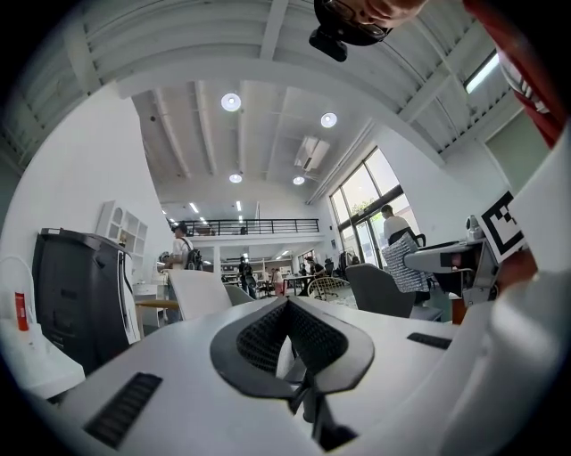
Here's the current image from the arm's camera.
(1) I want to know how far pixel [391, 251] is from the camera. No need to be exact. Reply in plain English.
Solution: Maybe 0.2 metres.
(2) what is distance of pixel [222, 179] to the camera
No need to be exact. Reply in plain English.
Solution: Estimated at 5.7 metres.
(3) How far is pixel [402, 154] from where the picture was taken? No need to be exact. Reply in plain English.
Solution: Looks like 2.5 metres.
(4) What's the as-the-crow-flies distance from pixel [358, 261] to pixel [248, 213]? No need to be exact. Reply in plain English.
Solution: Just about 5.1 metres.
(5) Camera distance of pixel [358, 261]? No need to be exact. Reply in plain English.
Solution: Depth: 4.5 metres.
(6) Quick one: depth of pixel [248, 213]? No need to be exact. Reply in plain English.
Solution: 6.2 metres.
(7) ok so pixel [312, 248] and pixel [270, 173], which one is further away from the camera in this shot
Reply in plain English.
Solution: Looks like pixel [312, 248].
